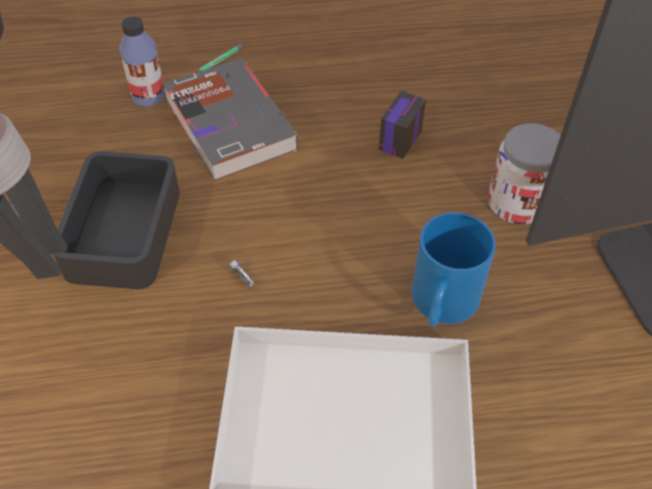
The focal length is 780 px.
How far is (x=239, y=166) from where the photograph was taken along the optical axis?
112.1 cm

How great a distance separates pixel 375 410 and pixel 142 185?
1.541 feet

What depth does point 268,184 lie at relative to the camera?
1.111 metres

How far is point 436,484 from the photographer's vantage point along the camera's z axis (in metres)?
0.843

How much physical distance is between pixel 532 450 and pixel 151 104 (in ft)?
2.465

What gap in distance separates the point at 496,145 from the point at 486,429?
456 millimetres

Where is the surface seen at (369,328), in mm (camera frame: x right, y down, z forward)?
(54, 104, 965)

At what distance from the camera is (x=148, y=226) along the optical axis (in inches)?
41.69

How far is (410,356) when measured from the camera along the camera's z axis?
3.078 ft

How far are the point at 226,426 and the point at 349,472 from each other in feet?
0.481

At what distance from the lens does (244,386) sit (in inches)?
35.91

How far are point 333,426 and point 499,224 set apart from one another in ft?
1.237

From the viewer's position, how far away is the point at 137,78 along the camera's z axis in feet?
3.822

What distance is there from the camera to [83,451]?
865 mm

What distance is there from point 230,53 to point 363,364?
0.609 metres

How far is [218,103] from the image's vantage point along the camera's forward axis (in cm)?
116.9

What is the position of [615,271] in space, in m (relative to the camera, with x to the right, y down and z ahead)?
(0.374, 0.035, 1.008)

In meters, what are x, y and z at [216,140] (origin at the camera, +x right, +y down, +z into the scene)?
(-0.158, -0.150, 1.120)
